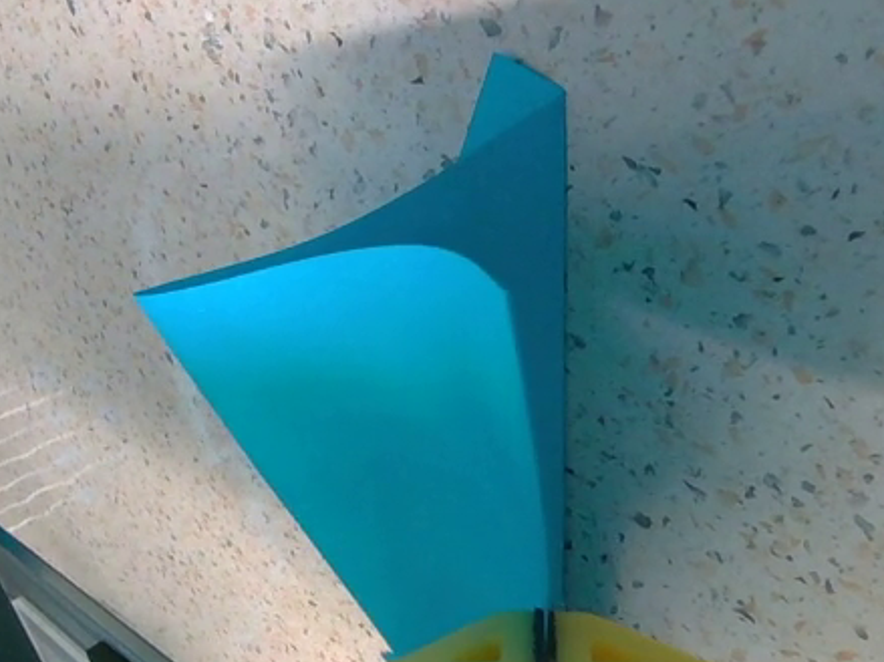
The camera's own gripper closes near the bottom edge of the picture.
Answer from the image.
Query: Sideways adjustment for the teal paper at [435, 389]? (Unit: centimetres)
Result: 1.7 centimetres left to line up with the teal paper at [435, 389].
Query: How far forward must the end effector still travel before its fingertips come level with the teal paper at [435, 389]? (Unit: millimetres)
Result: 35 millimetres ahead.
